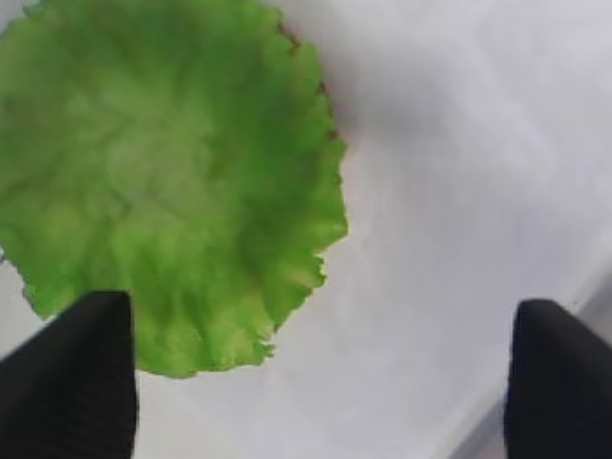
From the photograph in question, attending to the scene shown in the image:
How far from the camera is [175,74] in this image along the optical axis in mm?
233

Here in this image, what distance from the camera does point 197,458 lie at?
0.913 ft

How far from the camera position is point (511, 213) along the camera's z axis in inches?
9.13

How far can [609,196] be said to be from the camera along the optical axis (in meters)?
0.224

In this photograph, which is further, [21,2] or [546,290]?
[21,2]

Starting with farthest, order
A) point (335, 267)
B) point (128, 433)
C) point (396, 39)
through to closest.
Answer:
1. point (335, 267)
2. point (396, 39)
3. point (128, 433)

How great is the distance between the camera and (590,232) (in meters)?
0.227

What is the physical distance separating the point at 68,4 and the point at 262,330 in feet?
0.351

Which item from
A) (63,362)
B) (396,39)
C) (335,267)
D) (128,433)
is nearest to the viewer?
(63,362)

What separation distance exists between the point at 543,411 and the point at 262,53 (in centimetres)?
14.4

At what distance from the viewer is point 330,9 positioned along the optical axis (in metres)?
0.233

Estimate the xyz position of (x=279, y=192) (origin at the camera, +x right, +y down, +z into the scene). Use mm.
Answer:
(-7, -10, 231)

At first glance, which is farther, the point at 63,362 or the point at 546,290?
the point at 546,290

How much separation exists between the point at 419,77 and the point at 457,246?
49 millimetres

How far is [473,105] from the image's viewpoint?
22.8 cm

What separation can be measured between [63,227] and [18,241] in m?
0.017

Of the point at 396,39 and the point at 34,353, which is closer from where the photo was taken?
the point at 34,353

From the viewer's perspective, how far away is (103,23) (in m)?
0.236

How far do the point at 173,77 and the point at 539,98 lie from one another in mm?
99

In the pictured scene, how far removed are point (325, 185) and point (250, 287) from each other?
36 mm

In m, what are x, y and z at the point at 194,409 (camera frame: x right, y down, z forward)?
(-0.035, 0.056, 0.274)

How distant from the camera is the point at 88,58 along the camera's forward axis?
23.9cm

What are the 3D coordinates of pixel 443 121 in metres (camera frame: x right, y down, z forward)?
(0.038, -0.030, 0.231)
